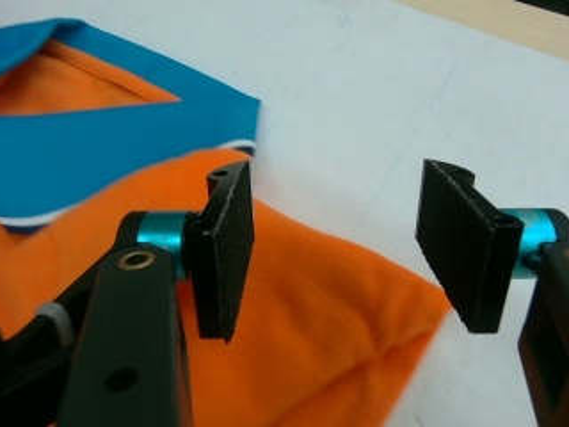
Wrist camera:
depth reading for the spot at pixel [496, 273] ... 3.1 in
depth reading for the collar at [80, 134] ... 8.2 in
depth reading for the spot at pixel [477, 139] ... 8.2 in
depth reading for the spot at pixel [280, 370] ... 5.9 in
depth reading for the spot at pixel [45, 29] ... 9.9 in
